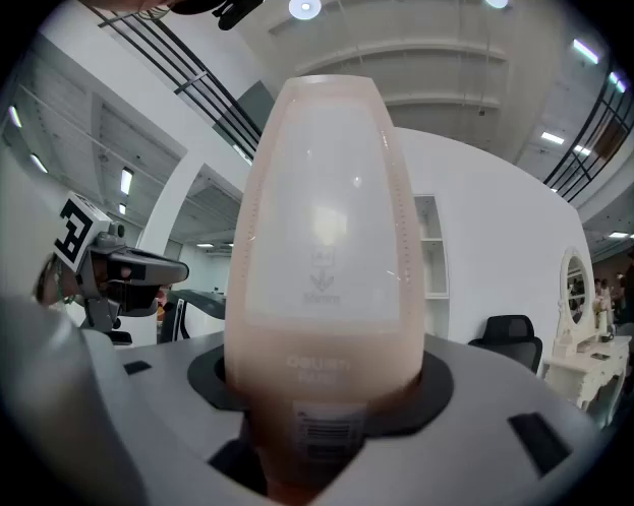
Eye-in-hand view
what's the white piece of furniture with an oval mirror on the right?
a vanity or dressing table
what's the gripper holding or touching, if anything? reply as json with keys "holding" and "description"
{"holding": true, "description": "a pale pink plastic item with a whitish front panel and a barcode label"}
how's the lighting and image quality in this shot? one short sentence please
it's a fairly bright indoor fisheye shot with strong edge distortion, dark corners and a bit of softness.
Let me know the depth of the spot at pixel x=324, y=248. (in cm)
7.1 centimetres
